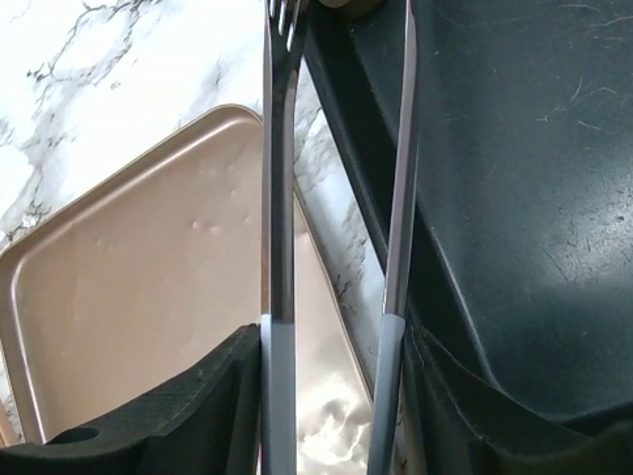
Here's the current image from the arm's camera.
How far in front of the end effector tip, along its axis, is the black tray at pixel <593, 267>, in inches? ~1.1 inches
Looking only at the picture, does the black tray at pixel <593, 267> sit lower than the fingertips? no
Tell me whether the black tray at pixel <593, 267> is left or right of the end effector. right
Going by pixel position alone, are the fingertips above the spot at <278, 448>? yes
